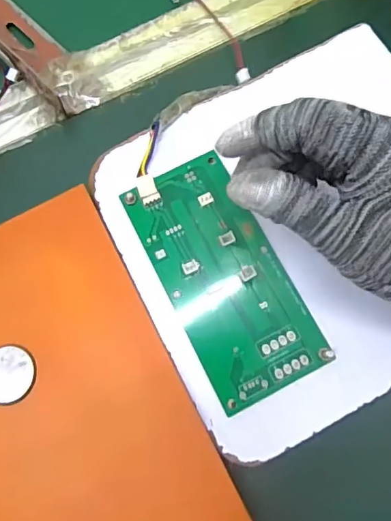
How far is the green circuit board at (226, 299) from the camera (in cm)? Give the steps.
Endpoints: (164, 174), (283, 388)
Physical size ≈ 13.8 cm
Size in pixels = √((283 - 164)² + (388 - 174)²) = 245 px
Focal length ≈ 500 px
Distance from the camera = focal length × physical size / size in pixels = 500 × 13.8 / 245 = 28.2 cm
